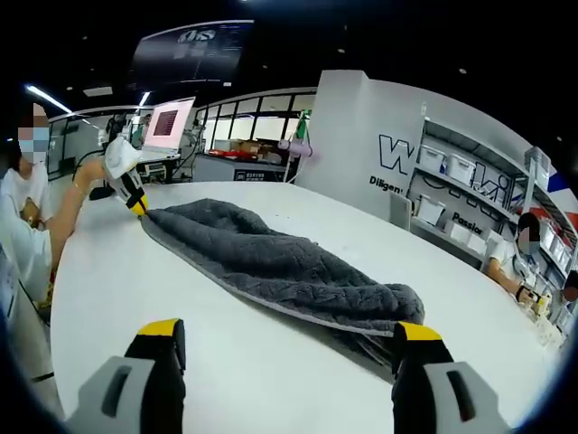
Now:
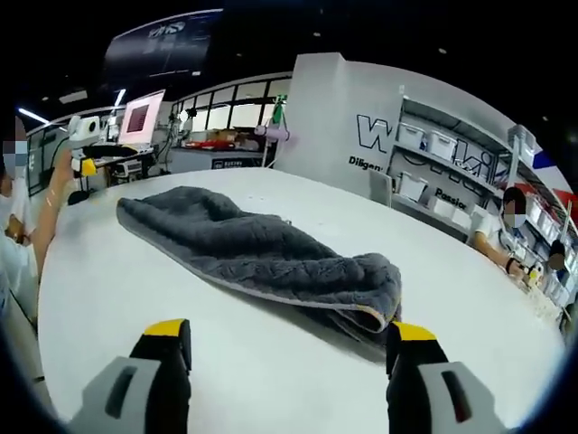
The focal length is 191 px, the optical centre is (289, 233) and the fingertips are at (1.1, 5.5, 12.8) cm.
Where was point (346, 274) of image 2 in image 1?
[382, 304]
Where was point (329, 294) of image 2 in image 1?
[365, 320]
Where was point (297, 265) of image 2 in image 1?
[339, 292]
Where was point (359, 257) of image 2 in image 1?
[392, 288]
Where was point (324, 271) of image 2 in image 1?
[364, 301]
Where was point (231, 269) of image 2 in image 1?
[271, 290]
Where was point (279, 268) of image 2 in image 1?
[322, 295]
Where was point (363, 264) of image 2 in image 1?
[398, 296]
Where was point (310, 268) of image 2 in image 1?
[351, 297]
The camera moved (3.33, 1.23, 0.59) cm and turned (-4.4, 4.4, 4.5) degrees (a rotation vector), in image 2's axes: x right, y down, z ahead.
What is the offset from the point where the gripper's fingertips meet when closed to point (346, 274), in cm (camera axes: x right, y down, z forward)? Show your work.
Match in image 1: (382, 304)
Lens distortion: too large to triangulate
Depth ≈ 18.3 cm
Right of the camera ≈ 5.7 cm
Down from the camera ≈ 4.1 cm
Offset = (right, down, depth) - fingertips = (5.7, 4.1, 18.3) - (1.1, 5.5, 12.8) = (4.6, -1.4, 5.5) cm
Between the fingers? no
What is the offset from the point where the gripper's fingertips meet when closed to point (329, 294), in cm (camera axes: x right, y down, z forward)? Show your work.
Match in image 1: (365, 320)
Lens distortion: too large to triangulate
Depth ≈ 18.6 cm
Right of the camera ≈ 4.1 cm
Down from the camera ≈ 6.2 cm
Offset = (right, down, depth) - fingertips = (4.1, 6.2, 18.6) - (1.1, 5.5, 12.8) = (3.0, 0.7, 5.8) cm
Between the fingers? no
